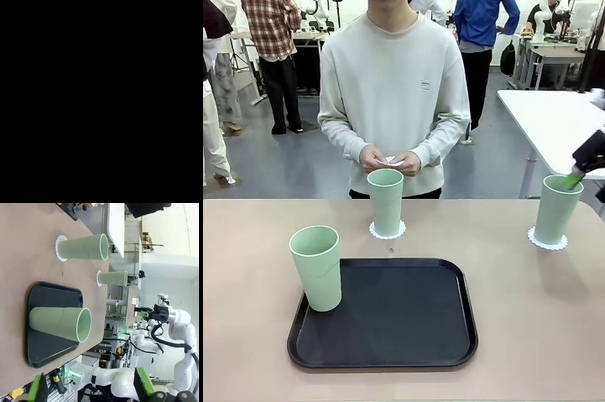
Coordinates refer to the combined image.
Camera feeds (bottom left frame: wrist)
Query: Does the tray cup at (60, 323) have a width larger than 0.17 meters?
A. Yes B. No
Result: B.
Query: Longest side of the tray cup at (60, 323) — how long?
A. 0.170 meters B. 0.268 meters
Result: A.
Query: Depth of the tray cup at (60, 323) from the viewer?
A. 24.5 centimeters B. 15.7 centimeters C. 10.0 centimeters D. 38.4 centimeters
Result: D.
